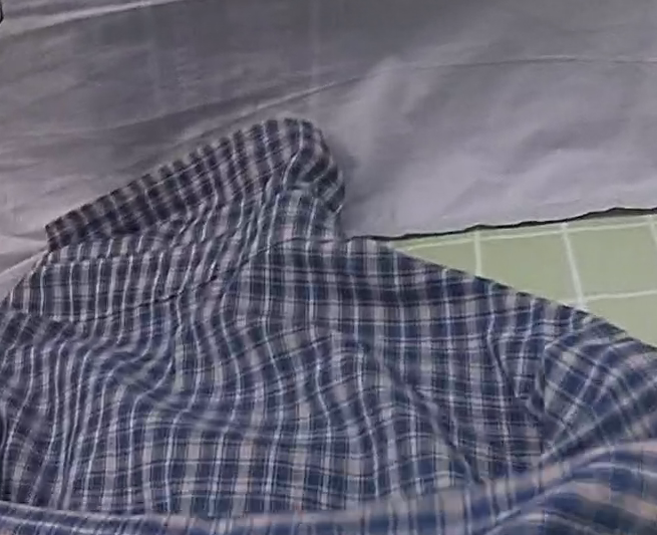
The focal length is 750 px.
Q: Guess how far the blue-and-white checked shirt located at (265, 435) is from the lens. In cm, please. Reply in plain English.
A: Measured from the camera, the blue-and-white checked shirt located at (265, 435) is 23.3 centimetres away.
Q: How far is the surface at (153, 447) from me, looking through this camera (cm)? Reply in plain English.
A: Seen from the camera, the surface at (153, 447) lies at a depth of 23.8 centimetres.
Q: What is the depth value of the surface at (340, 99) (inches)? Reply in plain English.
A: The range from the camera to the surface at (340, 99) is 13.8 inches.
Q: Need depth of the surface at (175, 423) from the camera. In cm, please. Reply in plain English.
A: The distance between the lens and the surface at (175, 423) is 24.5 centimetres.
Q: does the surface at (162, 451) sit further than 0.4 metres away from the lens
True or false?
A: False.
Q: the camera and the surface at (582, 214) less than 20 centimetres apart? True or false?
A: False.
